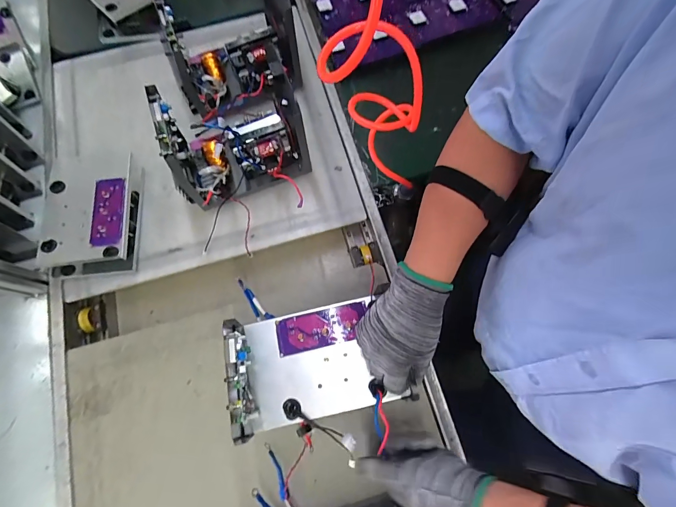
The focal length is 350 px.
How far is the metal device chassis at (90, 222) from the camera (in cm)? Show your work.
Opposite edges: (91, 156), (91, 274)
Real size ≈ 23.0 cm
Size in the image = 274 - 156 = 118 px
Depth = focal length × real size / size in the image = 350 × 23.0 / 118 = 68.2 cm
